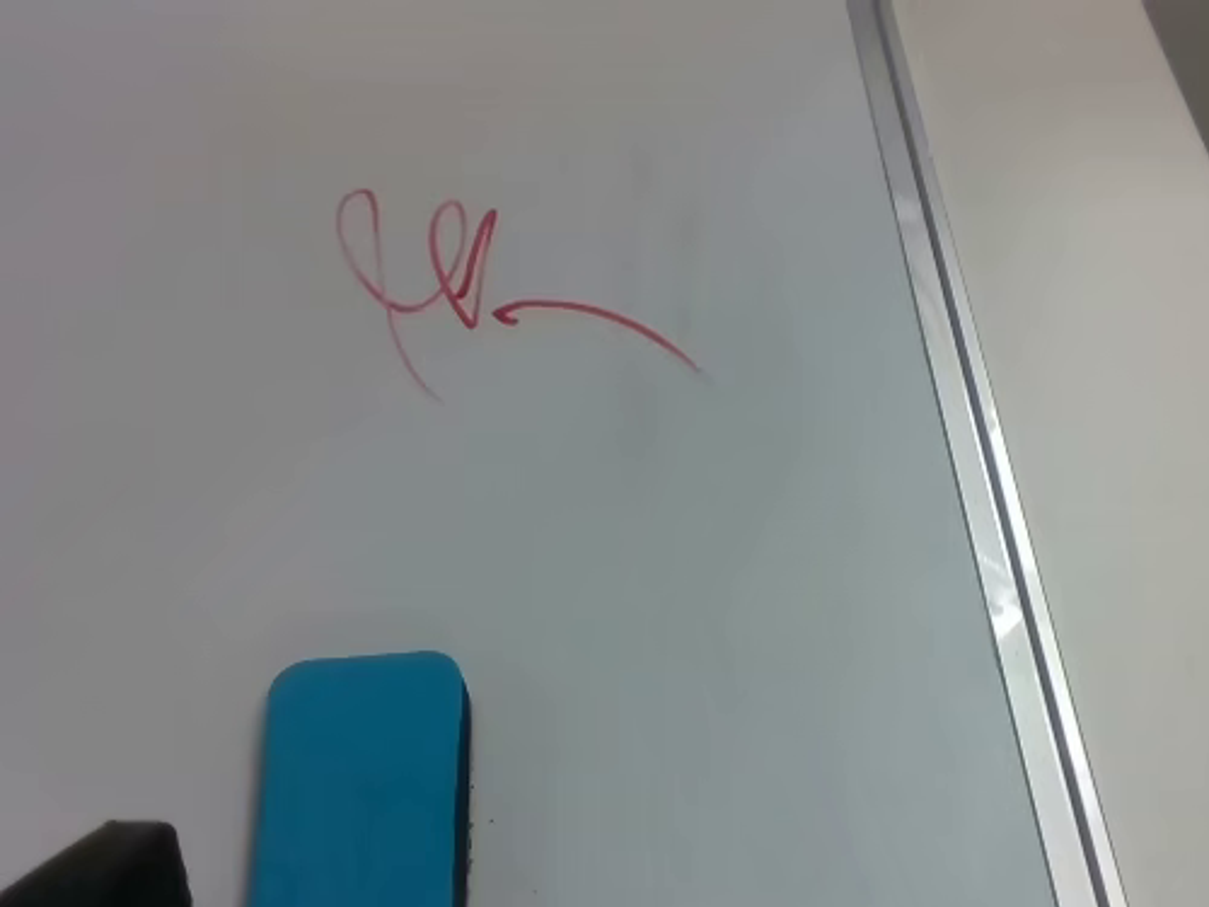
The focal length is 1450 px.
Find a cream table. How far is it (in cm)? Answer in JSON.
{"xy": [1207, 608], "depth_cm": 45.4}
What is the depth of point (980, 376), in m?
0.51
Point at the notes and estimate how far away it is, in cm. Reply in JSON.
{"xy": [484, 296], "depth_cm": 52.7}
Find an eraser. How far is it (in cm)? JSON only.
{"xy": [349, 871], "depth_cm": 38.8}
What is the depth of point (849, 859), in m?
0.40
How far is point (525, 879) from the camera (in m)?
0.40
